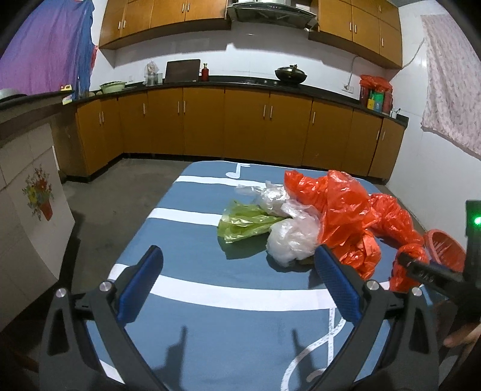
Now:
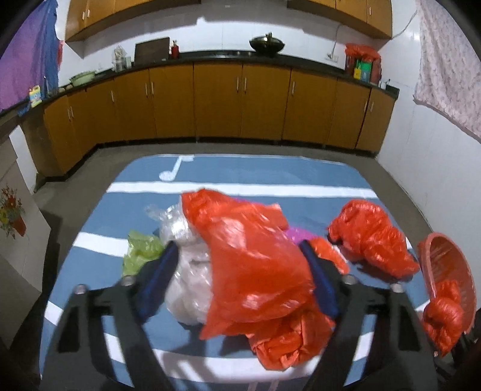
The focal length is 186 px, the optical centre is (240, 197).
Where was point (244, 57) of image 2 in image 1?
[271, 86]
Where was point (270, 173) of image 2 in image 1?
hidden
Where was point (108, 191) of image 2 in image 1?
[178, 181]
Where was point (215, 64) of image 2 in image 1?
[245, 91]
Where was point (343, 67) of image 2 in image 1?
[358, 98]
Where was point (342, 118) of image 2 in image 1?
[357, 147]
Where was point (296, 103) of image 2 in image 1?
[315, 131]
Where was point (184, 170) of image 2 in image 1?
[245, 173]
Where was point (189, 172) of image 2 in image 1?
[250, 174]
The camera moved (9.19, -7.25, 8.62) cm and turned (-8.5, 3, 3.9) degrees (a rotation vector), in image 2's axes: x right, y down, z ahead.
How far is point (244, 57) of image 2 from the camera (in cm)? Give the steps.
Match in image 1: (271, 86)
Lens distortion: too large to triangulate
Estimated depth ≈ 108.4 cm
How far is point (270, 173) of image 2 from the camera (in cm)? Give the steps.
Match in image 1: hidden, so can't triangulate
Estimated depth ≈ 35.0 cm
